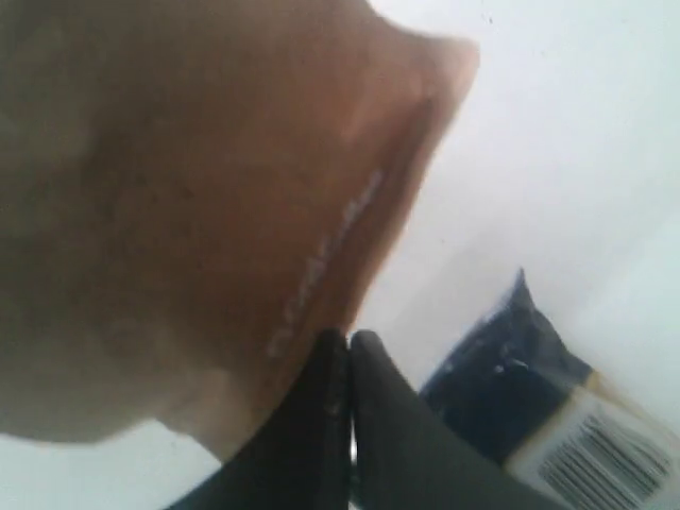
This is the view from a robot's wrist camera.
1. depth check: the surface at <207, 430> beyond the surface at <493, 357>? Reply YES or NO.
YES
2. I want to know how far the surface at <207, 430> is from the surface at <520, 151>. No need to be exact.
Straight line: 16cm.
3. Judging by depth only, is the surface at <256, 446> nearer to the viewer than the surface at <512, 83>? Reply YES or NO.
YES
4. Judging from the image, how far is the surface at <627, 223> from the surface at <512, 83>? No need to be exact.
7cm
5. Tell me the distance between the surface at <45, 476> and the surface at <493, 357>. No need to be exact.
About 19cm apart.
